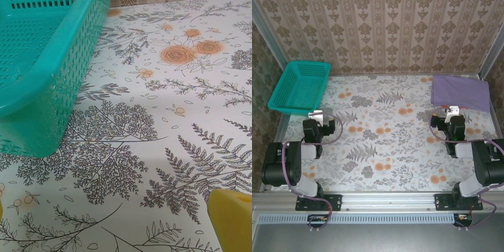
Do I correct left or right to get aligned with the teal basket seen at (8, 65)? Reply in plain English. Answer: My answer: left.
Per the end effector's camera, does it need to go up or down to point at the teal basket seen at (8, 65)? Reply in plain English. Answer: Up in the wrist-cam view.
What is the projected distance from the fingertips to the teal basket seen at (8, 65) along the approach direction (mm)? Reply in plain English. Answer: 230 mm forward.
